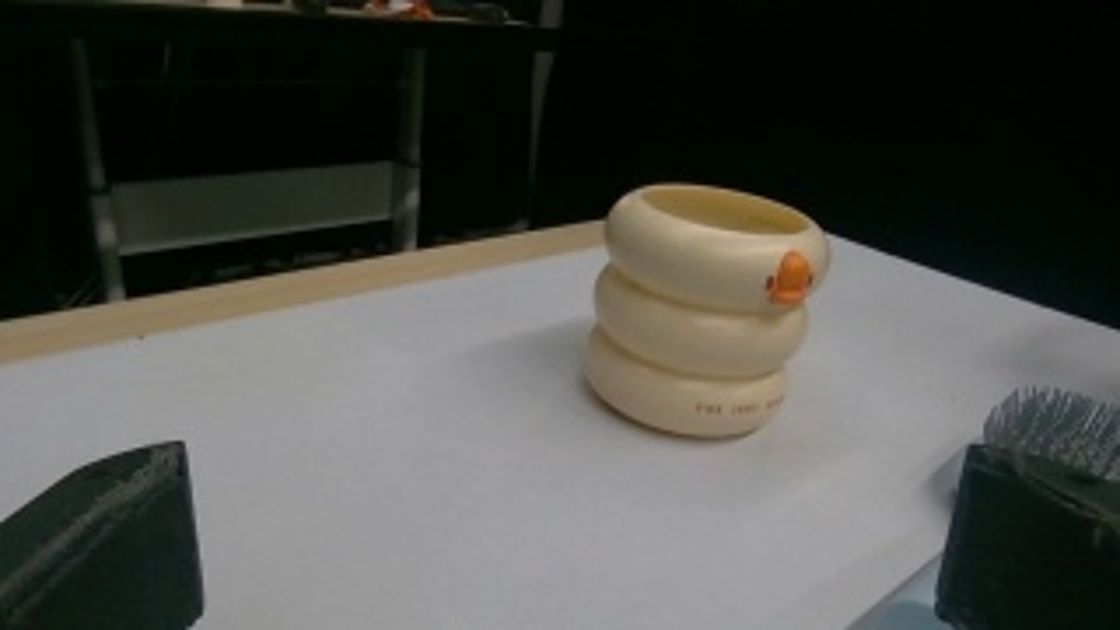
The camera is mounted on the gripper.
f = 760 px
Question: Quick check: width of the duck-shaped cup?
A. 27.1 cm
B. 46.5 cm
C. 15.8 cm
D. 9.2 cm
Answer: D

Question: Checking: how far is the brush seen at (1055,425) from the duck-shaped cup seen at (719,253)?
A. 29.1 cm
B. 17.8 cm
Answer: B

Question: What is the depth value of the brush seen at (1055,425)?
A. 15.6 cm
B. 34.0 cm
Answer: B

